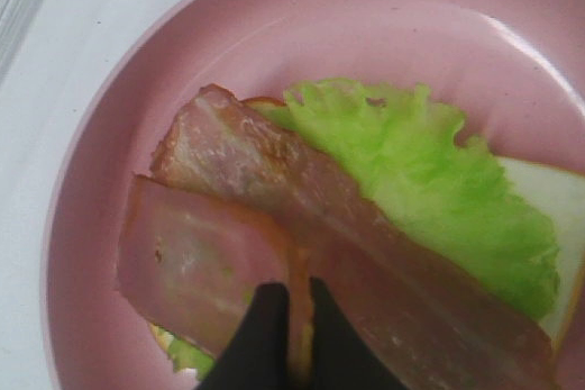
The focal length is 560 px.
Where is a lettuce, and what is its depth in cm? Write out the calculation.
Location: (444, 190)
Edges: (324, 81), (557, 276)
Apparent span = sqrt((557 - 324)^2 + (276 - 81)^2) = 304 px
Real span ≈ 9.0 cm
Depth = focal length * real span / apparent span = 560 * 9.0 / 304 = 16.6 cm
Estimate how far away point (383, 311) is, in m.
0.157
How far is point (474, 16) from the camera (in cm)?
18.9
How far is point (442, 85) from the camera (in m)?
0.195
